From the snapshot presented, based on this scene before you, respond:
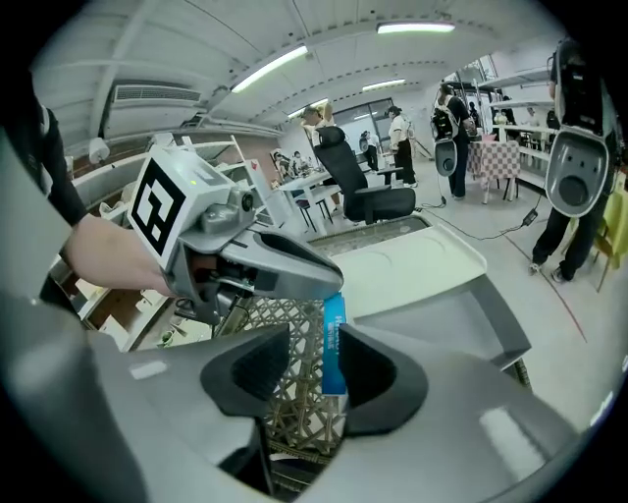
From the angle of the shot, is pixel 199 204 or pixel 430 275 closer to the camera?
pixel 199 204

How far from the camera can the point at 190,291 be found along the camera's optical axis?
0.099m

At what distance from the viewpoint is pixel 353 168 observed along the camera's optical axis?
1149mm

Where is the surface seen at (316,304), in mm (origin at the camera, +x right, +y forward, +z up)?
(1, 336, -125)

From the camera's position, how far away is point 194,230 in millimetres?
96

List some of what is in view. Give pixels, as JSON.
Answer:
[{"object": "package", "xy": [333, 344]}]

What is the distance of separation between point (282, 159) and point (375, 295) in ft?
12.546

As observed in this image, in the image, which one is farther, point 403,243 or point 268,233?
point 403,243

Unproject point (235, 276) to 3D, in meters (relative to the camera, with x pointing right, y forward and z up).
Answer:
(-0.066, 0.110, -0.021)

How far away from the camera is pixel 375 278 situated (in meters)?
0.226

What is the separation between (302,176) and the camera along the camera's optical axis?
1.994 meters

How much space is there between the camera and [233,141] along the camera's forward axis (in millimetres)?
1952

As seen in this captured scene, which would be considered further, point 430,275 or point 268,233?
point 430,275

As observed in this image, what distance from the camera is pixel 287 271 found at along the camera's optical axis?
0.111 m

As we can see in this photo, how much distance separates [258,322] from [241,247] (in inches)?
12.25

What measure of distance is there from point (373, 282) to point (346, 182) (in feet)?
3.400

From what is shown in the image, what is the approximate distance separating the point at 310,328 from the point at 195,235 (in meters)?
0.277

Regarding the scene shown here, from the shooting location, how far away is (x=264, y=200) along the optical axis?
2.648 metres
